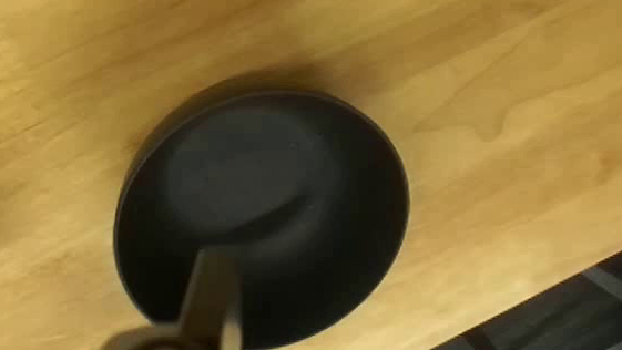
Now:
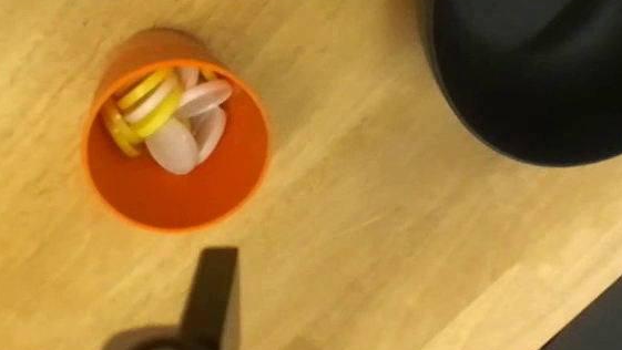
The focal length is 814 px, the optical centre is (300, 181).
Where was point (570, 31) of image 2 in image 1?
[261, 235]
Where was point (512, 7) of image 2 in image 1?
[218, 203]
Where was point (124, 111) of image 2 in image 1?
out of view
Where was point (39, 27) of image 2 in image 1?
out of view
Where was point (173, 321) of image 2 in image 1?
out of view
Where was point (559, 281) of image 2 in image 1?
out of view
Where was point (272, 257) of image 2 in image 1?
out of view
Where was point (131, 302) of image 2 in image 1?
out of view
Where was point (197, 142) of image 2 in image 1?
out of view
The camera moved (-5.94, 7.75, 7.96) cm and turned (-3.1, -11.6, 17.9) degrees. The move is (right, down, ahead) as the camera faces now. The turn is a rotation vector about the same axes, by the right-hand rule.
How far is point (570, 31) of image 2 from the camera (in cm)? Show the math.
Match in image 1: (261, 235)
Lens distortion: small
Corrected for the turn = (261, 235) rotated by (3.1, 11.6, -17.9) degrees = (436, 175)
Disparity in y = 175 − 31 = 144 px
Pixels from centre = 175 − 181 = -6 px
Depth = (focal length × move down − pixels from centre × move ahead) ÷ disparity = (814 × 7.75 − (-6) × 7.96) ÷ 144 = (6308.5 − (-47.76)) ÷ 144 = 6356.26 ÷ 144 = 44.1 cm
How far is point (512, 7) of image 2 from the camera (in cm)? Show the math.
Match in image 1: (218, 203)
Lens distortion: small
Corrected for the turn = (218, 203) rotated by (3.1, 11.6, -17.9) degrees = (385, 158)
Disparity in y = 158 − 7 = 151 px
Pixels from centre = 158 − 181 = -23 px
Depth = (focal length × move down − pixels from centre × move ahead) ÷ disparity = (814 × 7.75 − (-23) × 7.96) ÷ 151 = (6308.5 − (-183.08)) ÷ 151 = 6491.58 ÷ 151 = 43.0 cm
